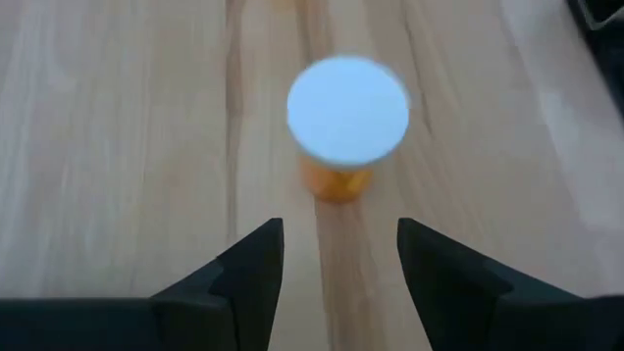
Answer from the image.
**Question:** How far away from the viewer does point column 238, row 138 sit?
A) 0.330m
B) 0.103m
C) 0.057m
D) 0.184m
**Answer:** D) 0.184m

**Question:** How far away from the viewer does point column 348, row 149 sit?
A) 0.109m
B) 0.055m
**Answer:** A) 0.109m

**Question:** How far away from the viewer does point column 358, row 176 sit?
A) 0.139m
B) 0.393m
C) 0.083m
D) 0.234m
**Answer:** A) 0.139m

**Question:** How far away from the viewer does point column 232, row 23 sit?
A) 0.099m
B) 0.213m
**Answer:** B) 0.213m

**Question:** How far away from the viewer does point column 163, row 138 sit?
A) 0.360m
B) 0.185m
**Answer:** B) 0.185m

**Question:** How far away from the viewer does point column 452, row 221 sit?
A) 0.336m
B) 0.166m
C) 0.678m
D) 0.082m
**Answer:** B) 0.166m

